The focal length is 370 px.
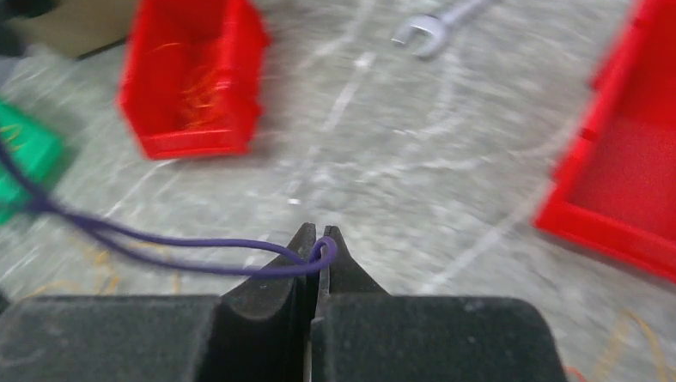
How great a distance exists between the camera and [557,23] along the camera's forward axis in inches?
13.65

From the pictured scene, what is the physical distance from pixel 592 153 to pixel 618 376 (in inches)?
6.57

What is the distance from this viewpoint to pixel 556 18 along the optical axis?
34.8cm

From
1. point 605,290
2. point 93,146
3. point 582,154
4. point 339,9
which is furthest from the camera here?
point 93,146

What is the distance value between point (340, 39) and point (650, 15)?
10.43 inches

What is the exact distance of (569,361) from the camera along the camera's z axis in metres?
0.27

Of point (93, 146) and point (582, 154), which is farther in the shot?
point (93, 146)

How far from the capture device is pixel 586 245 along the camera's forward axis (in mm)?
265

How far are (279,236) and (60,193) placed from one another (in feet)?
0.99

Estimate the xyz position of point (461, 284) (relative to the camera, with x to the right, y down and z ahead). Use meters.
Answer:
(0.101, 0.076, 0.305)

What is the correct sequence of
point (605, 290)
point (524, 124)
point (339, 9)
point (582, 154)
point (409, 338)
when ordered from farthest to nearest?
1. point (339, 9)
2. point (524, 124)
3. point (605, 290)
4. point (582, 154)
5. point (409, 338)

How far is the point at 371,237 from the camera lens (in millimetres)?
335

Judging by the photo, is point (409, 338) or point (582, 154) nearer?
point (409, 338)

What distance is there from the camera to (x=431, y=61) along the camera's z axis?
36.9 centimetres

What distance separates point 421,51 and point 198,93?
10.02 inches

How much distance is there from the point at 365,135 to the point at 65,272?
0.37m

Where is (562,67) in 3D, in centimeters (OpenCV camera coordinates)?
(20.2, -11.2, 33.4)

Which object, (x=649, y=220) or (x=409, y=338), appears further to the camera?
(x=649, y=220)

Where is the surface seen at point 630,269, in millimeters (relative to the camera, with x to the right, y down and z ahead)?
(218, 59, 278)

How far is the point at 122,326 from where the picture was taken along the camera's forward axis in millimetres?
31

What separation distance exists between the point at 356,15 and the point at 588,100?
0.804ft

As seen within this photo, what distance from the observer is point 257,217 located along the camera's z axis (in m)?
0.37

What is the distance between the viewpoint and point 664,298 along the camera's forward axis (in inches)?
10.55
